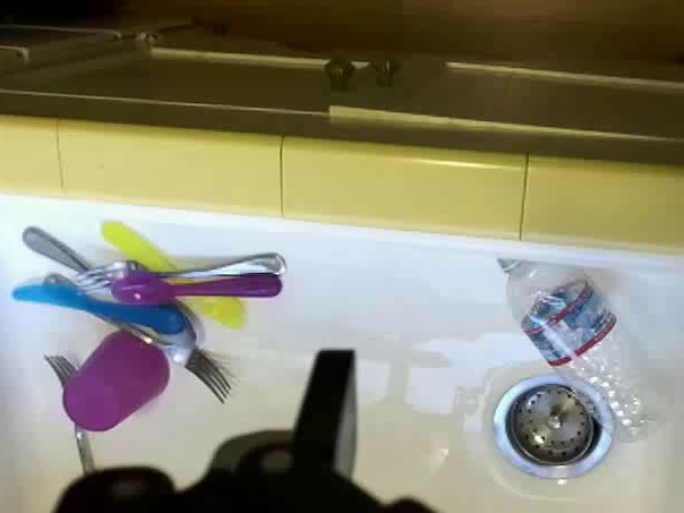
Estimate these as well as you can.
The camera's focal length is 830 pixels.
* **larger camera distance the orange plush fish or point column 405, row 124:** not in view
* **purple cup (x, y):** column 114, row 381
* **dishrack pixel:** not visible
* **depth to point column 15, row 496 (m):** 0.890
* **point column 68, row 114 to point column 557, row 505 dist (m):** 0.546
